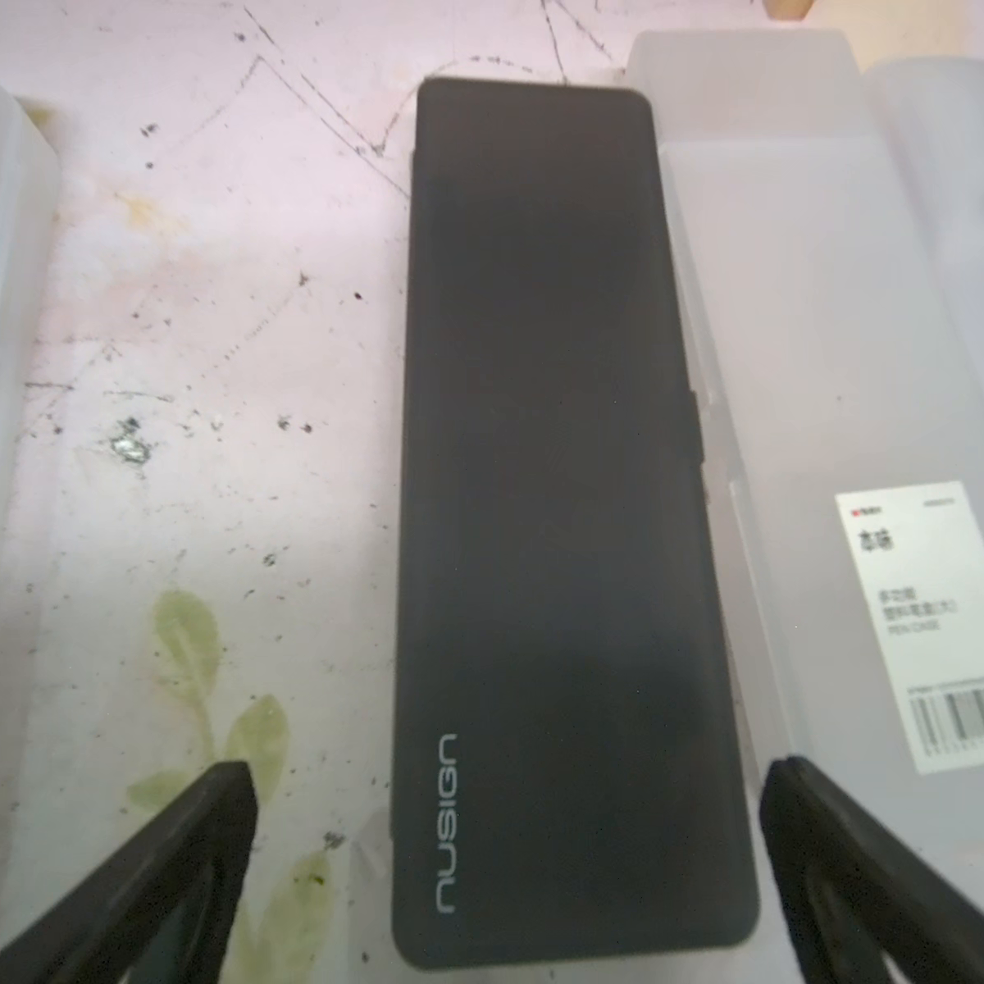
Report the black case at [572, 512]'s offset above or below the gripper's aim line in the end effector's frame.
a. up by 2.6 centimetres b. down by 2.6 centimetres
a.
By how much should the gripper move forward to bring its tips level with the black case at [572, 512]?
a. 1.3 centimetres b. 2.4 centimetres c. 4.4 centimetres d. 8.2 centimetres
c.
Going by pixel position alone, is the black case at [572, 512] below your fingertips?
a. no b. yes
a.
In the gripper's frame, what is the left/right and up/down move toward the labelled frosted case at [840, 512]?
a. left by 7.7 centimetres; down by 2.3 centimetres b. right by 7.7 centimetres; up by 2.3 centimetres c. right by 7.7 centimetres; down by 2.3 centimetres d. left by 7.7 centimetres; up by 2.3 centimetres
b.
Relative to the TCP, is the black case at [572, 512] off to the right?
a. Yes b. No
a.
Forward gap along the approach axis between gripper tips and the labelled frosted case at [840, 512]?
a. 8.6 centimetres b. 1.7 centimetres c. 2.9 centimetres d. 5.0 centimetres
d.
